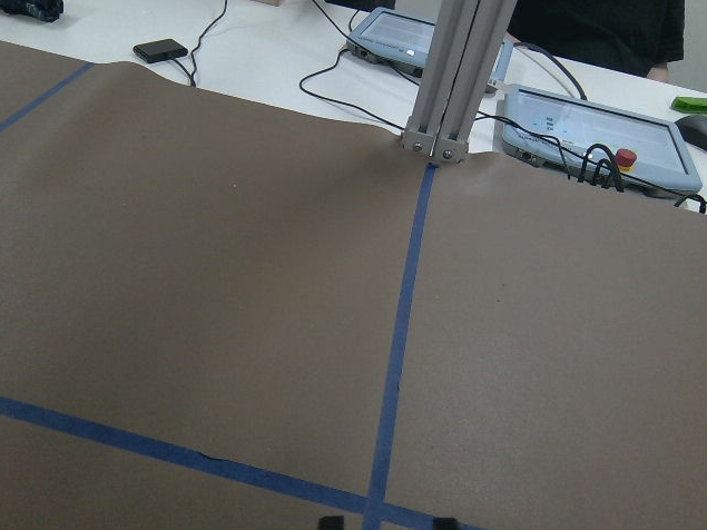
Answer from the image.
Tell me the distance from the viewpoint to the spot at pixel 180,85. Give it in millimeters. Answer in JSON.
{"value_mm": 583}
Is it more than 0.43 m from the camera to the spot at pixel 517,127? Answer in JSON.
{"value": true}
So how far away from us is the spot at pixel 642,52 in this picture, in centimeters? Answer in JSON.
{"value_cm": 132.9}
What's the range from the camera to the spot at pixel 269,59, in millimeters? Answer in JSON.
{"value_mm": 907}
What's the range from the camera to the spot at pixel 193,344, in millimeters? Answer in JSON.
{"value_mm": 344}
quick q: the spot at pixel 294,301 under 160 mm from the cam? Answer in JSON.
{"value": false}
